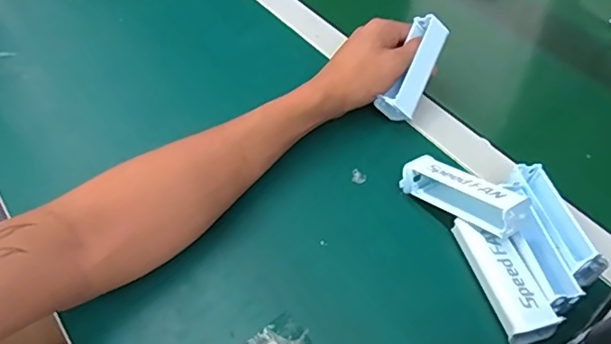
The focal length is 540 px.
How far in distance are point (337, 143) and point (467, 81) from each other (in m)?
1.149

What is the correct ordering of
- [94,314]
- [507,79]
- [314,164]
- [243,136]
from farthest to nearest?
[507,79]
[314,164]
[243,136]
[94,314]

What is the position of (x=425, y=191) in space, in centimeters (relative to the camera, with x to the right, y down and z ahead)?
(10.2, 1.6, 45.5)

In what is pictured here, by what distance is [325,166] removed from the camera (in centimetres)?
48.5

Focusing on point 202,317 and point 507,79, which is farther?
point 507,79

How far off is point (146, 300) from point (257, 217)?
0.354 ft

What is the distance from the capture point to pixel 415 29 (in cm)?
52.9

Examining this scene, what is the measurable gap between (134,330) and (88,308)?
0.122 feet

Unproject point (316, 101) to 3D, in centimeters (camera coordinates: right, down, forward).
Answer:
(1.0, -6.3, 47.8)

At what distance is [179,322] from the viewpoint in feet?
1.290

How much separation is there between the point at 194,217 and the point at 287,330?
11.2cm

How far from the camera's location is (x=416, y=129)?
1.702 ft

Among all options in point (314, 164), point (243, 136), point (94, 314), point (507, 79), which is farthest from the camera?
point (507, 79)

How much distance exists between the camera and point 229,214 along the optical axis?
0.446m

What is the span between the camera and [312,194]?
46.6 centimetres

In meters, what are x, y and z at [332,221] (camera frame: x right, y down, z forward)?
(0.023, 0.042, 0.454)

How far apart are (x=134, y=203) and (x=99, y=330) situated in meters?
0.094

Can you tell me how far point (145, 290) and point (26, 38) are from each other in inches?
14.63

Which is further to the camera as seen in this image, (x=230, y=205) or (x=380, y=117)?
(x=380, y=117)

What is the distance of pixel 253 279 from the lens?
416mm

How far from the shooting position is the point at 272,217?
449 millimetres

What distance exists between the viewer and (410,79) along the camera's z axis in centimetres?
50.4

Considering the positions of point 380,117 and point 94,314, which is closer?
point 94,314
